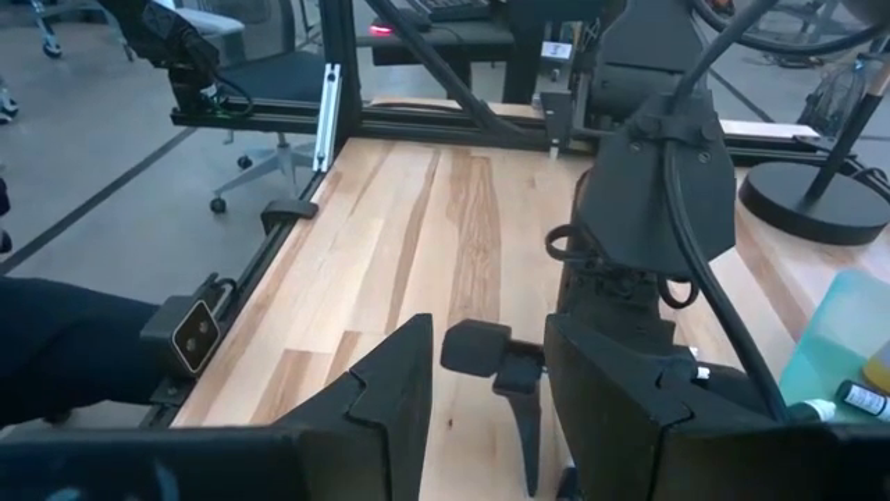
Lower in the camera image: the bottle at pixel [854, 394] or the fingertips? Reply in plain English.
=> In the camera image, the bottle at pixel [854, 394] appears lower than the fingertips.
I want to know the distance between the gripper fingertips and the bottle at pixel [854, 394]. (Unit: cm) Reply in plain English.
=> From the end effector fingertips to the bottle at pixel [854, 394] it is 38.8 centimeters.
